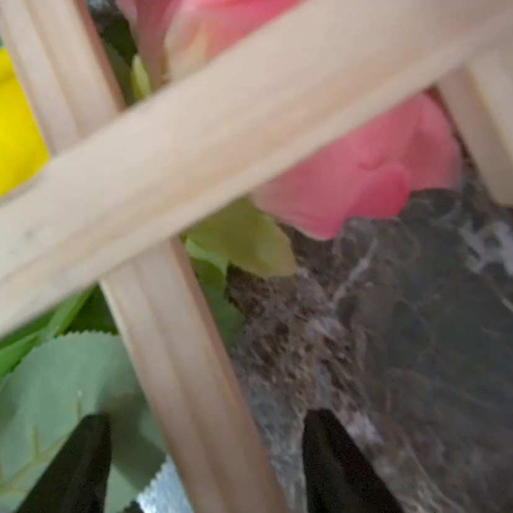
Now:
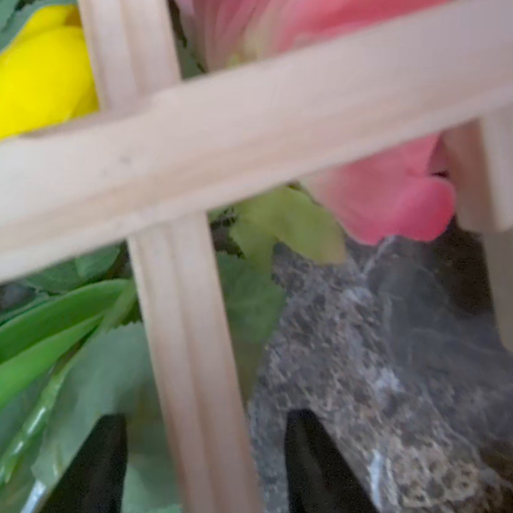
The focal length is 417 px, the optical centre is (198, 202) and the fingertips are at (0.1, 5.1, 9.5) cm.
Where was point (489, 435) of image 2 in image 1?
[490, 506]
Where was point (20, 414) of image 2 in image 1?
out of view
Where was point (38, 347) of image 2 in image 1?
out of view
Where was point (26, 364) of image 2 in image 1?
out of view
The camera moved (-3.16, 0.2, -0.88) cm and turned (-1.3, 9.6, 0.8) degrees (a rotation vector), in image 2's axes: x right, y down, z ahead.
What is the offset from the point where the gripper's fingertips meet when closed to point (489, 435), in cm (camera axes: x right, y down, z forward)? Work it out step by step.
In image 1: (490, 506)
Lens distortion: small
Without the rotation = (490, 506) rotated by (1.3, -9.6, -0.8) degrees = (396, 461)
Shift in x = 396 − 489 = -93 px
Pixels from centre = 396 − 198 = 198 px
Depth = (focal length × move right − pixels from centre × move ahead) ÷ shift = (417 × (-3.16) − 198 × (-0.88)) ÷ (-93) = (-1317.72 − (-174.24)) ÷ (-93) = -1143.48 ÷ (-93) = 12.3 cm
Right of the camera ≈ 8.6 cm
Down from the camera ≈ 6.4 cm
Offset = (right, down, depth) − fingertips = (8.6, 6.4, 12.3) − (0.1, 5.1, 9.5) = (8.5, 1.3, 2.8) cm
Would closing now pinch that exact spot? no
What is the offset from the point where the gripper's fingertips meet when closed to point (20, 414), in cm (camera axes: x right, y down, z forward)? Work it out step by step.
In image 1: out of view, so can't triangulate
Depth ≈ 10.8 cm
Right of the camera ≈ -4.6 cm
Down from the camera ≈ 5.1 cm
Offset = (right, down, depth) − fingertips = (-4.6, 5.1, 10.8) − (0.1, 5.1, 9.5) = (-4.7, 0.0, 1.3) cm
Would closing now pinch that exact spot? maybe
